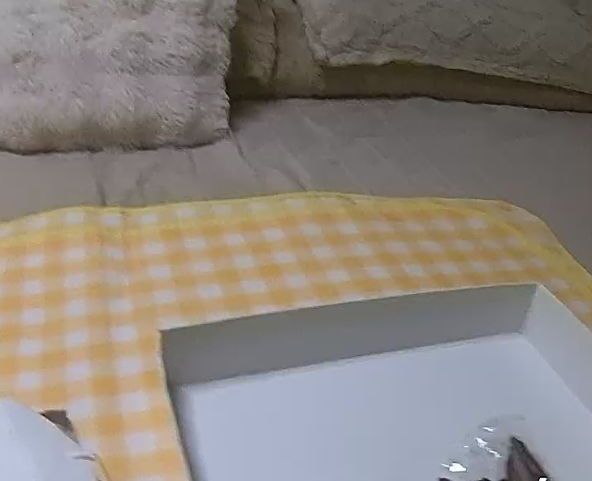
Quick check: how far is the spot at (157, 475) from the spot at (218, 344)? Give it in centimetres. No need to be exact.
Around 10 centimetres.

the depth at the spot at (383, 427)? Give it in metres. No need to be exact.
Around 0.39 metres.

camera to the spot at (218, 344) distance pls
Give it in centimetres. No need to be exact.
Around 41 centimetres.

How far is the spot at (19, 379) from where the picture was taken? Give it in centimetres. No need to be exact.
Around 41 centimetres.

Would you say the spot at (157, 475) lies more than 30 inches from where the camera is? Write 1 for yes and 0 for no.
0

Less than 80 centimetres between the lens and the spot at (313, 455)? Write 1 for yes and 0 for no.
1

